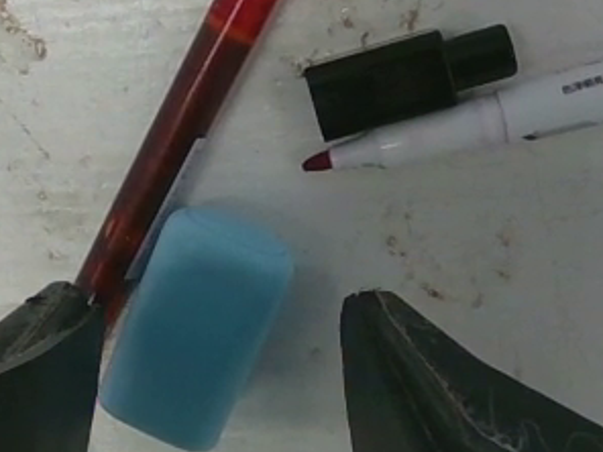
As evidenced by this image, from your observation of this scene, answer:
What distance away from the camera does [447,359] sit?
10.9 cm

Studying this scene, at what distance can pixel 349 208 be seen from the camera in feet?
0.529

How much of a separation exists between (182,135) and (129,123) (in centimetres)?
1.3

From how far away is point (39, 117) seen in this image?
0.526 feet

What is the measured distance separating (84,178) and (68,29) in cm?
2.7

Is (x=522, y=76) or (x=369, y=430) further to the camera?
(x=522, y=76)

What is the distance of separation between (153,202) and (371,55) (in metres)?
0.046

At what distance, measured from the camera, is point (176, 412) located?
6.12 inches

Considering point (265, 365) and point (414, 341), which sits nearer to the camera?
point (414, 341)

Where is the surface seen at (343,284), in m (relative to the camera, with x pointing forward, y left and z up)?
(0.165, -0.007, -0.011)

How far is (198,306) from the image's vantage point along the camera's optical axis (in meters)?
0.151

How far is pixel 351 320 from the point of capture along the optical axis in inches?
5.84

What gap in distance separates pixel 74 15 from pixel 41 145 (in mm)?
25

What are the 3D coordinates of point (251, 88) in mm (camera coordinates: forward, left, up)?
(157, 9, 25)

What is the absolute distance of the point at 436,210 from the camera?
0.160 m

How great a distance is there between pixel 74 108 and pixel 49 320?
0.053 metres

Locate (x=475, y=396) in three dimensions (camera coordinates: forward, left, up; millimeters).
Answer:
(97, -18, -18)

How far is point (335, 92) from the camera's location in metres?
0.147

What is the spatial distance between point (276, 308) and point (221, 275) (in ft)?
0.037

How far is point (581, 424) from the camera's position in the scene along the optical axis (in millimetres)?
91

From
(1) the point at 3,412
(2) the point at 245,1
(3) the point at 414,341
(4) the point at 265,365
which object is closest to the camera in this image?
(1) the point at 3,412

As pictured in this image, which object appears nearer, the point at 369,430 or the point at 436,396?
the point at 436,396

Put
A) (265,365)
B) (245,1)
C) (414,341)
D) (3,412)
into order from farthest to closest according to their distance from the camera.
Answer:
(265,365), (245,1), (414,341), (3,412)
